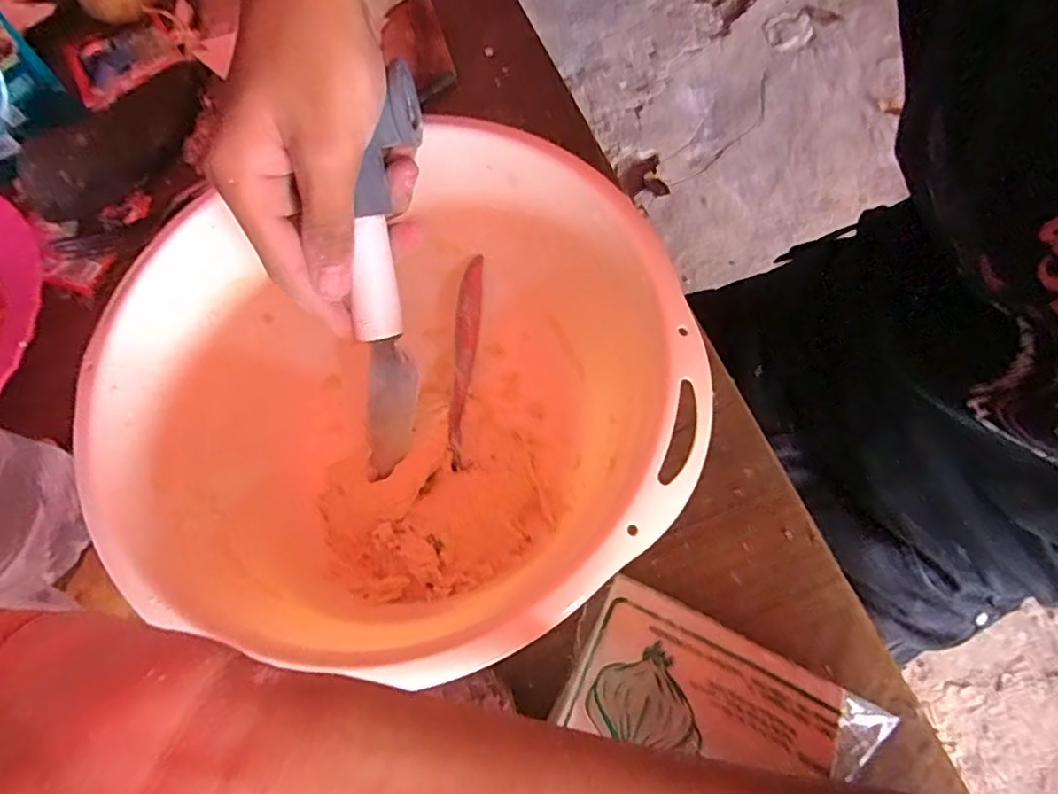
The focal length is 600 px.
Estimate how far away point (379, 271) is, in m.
0.268
